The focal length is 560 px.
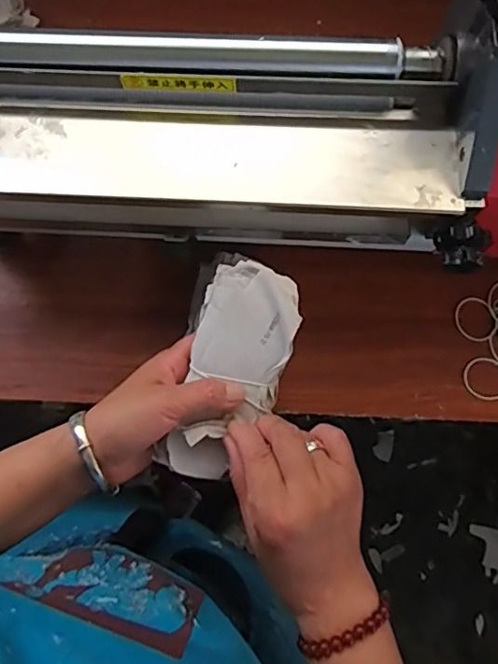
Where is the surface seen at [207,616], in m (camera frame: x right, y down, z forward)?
(-0.025, 0.169, 0.376)

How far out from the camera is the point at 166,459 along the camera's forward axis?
0.415m

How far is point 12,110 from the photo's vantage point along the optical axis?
492 millimetres

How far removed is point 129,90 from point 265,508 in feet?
1.166

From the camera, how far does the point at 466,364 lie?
0.623m

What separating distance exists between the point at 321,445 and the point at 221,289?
13.5 cm

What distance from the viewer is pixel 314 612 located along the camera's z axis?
38.4cm

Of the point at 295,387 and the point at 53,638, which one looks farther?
the point at 295,387

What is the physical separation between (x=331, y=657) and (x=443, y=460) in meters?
0.991

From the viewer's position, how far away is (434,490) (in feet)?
4.241

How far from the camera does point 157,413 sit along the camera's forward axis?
39.1 centimetres

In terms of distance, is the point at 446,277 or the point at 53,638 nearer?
the point at 53,638

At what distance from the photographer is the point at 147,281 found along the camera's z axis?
0.637 meters

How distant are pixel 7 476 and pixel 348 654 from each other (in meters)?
0.245

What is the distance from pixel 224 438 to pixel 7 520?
0.150 meters

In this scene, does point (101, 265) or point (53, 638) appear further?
point (101, 265)

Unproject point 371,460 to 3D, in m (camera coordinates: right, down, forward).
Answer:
(0.273, 0.271, 1.308)

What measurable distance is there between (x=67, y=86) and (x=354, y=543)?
0.429 m

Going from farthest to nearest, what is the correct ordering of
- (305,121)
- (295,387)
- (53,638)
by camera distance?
(295,387) → (305,121) → (53,638)

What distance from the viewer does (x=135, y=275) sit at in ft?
2.100

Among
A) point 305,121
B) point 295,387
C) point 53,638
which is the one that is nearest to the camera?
point 53,638

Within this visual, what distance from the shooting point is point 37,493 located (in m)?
0.386

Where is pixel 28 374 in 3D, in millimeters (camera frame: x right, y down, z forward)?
(-249, 40, 643)
